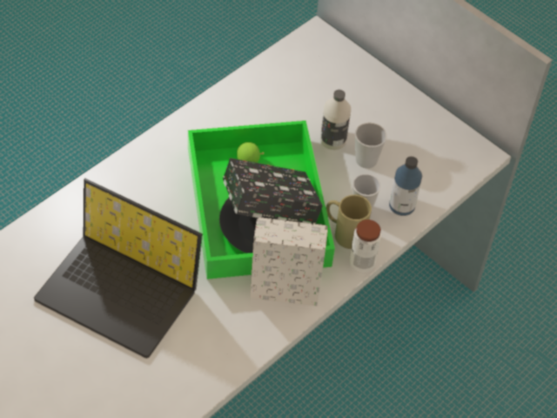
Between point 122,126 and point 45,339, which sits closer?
point 45,339

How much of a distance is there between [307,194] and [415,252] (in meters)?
0.929

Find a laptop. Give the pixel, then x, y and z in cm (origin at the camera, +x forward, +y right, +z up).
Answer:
[125,272], at (287.9, -35.6, -14.7)

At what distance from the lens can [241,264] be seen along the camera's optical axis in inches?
112.84

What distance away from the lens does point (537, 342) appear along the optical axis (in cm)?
358.6

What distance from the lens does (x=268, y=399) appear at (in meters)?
3.427

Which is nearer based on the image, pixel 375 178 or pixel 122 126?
pixel 375 178

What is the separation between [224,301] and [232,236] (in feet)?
0.579

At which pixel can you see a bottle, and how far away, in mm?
(406, 187), 2950 mm

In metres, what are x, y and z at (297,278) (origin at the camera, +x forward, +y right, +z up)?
(2.783, 0.042, -0.156)

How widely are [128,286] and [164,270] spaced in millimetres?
90

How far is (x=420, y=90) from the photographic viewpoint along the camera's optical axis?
3.317 metres

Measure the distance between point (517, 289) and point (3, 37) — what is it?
1.919m

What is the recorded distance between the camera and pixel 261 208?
285.1 cm

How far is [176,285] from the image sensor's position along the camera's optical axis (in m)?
2.865

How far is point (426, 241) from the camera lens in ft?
12.176

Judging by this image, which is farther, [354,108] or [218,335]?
[354,108]

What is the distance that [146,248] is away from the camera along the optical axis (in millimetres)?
2846

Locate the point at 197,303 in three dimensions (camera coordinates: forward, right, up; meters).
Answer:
(2.852, -0.188, -0.218)
